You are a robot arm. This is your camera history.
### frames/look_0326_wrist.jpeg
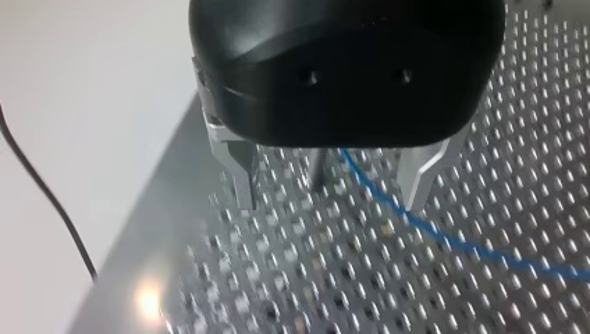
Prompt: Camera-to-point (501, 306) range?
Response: 28.1 cm.

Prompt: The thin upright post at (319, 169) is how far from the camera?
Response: 30.8 cm.

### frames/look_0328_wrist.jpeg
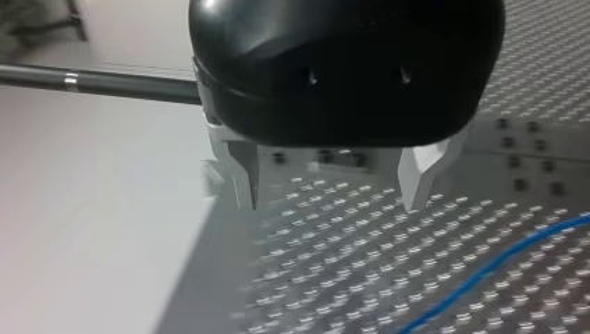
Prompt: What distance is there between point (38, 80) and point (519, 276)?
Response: 58.7 cm.

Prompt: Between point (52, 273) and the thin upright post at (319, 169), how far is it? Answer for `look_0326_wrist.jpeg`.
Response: 18.8 cm.

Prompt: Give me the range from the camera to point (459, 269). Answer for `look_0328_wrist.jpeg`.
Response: 30.5 cm.

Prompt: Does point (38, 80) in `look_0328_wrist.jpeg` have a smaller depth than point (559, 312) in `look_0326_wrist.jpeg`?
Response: No.

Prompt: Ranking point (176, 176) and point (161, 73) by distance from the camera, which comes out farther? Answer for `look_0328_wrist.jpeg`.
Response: Point (161, 73).

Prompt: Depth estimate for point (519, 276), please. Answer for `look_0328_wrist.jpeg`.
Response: 30.2 cm.

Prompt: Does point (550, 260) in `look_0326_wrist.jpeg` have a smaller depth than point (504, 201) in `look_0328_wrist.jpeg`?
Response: Yes.

